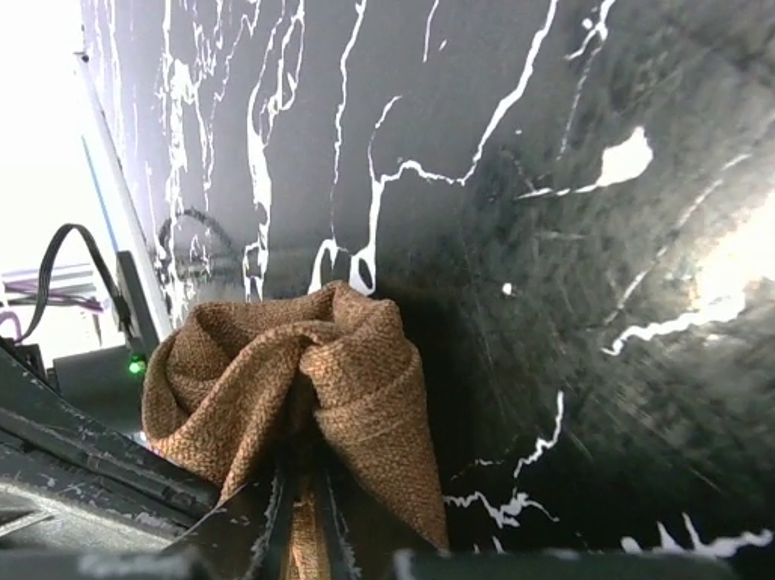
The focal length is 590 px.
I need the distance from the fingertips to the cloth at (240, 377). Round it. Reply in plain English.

The distance separating the cloth from the fingertips is 4 centimetres.

